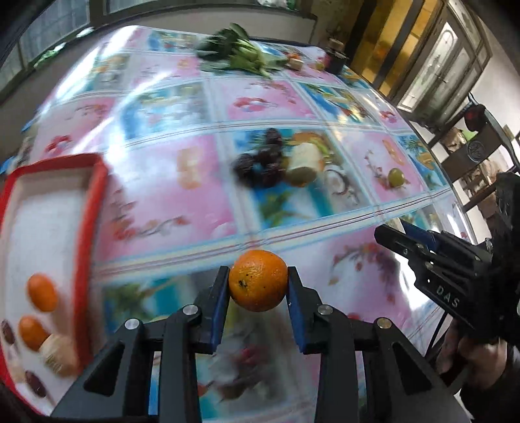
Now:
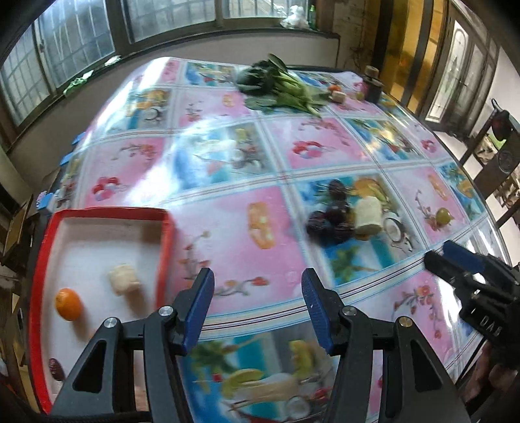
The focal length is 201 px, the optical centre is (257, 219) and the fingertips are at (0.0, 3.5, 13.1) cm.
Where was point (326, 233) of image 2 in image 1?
[254, 176]
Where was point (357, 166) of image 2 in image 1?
[300, 121]
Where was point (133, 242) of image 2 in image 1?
[73, 190]
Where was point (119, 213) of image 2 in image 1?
[61, 163]
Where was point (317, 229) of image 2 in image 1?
[243, 169]
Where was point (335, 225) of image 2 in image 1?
[264, 167]
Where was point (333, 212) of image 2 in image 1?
[262, 155]
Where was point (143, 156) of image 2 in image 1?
[94, 115]
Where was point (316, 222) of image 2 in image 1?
[243, 163]
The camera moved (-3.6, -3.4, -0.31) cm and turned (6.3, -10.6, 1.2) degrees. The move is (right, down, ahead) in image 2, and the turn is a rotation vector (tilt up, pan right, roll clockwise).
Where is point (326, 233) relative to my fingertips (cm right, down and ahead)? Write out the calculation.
In image 1: (254, 176)
Lens distortion: too large to triangulate
Estimated depth ~ 18.2 cm
Right of the camera ~ 6.5 cm
Down from the camera ~ 1.3 cm
Offset = (right, down, depth) - fingertips = (6.5, 1.3, 18.2) - (0.0, 3.5, 13.1) = (6.5, -2.2, 5.1) cm
Would the fingertips close on that exact spot? no
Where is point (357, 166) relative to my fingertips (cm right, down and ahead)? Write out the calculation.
In image 1: (300, 121)
Lens distortion: too large to triangulate
Estimated depth ~ 24.6 cm
Right of the camera ~ 13.7 cm
Down from the camera ~ -7.4 cm
Offset = (right, down, depth) - fingertips = (13.7, -7.4, 24.6) - (0.0, 3.5, 13.1) = (13.7, -10.9, 11.5) cm
Would the fingertips close on that exact spot? no
